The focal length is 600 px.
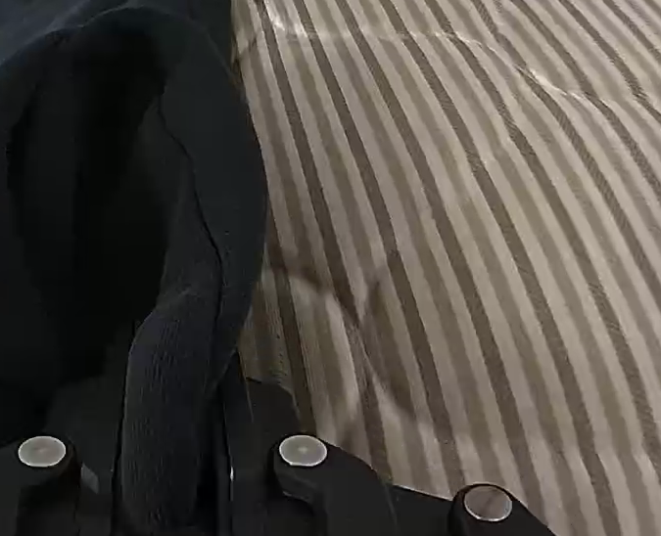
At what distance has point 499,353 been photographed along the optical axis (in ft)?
0.484

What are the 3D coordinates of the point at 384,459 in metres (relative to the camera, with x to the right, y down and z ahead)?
(0.015, 0.046, 0.141)

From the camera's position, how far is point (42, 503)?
68 millimetres

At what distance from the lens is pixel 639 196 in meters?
0.158

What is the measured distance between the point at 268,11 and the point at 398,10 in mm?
55

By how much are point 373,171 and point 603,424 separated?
0.326 feet

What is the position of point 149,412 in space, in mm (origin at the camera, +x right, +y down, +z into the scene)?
(-25, 21, 83)

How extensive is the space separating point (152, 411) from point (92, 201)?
68 millimetres

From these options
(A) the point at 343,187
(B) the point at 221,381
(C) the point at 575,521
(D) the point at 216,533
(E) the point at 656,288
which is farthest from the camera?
(A) the point at 343,187

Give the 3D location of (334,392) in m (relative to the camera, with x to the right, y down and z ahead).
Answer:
(0.002, 0.031, 0.152)

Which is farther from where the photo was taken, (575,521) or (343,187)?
(343,187)

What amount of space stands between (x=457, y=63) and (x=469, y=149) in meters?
0.037

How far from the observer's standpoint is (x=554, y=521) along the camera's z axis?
0.124 m

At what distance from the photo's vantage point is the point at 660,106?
0.556 ft

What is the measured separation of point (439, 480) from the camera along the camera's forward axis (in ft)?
0.446

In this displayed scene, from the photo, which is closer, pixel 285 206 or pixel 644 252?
pixel 644 252

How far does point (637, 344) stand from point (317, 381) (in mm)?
83

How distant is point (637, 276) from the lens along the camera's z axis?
14.8 centimetres

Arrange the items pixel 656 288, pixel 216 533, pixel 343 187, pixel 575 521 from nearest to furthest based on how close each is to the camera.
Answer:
pixel 216 533 < pixel 575 521 < pixel 656 288 < pixel 343 187

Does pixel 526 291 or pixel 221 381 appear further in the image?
pixel 526 291

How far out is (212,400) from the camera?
9.3 centimetres

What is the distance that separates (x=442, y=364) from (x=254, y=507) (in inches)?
3.24

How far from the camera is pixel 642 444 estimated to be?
128 mm
